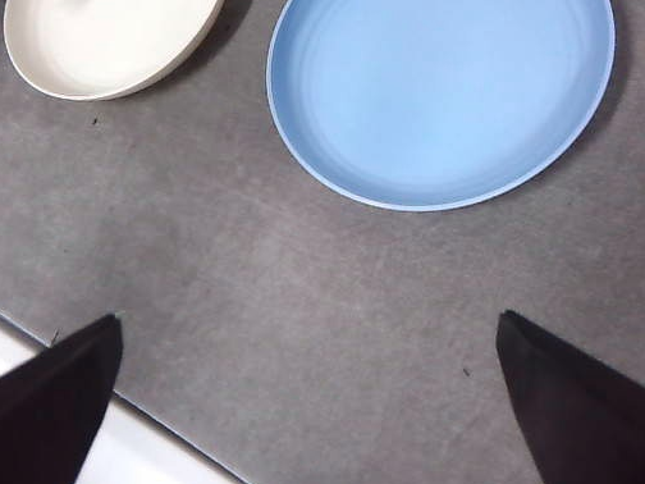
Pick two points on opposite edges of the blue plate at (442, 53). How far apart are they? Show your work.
Physical size ~ 20.1 cm
Edge pixels: (268, 56), (613, 56)
Apparent size = 613 - 268 = 345 px
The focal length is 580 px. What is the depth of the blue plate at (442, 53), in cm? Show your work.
Distance = focal length * physical size / apparent size = 580 * 20.1 / 345 = 33.8 cm
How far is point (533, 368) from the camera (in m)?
0.105
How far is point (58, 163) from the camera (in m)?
0.435
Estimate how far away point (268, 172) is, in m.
0.377
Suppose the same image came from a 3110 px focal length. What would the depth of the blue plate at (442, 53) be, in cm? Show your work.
Distance = focal length * physical size / apparent size = 3110 * 20.1 / 345 = 181.2 cm
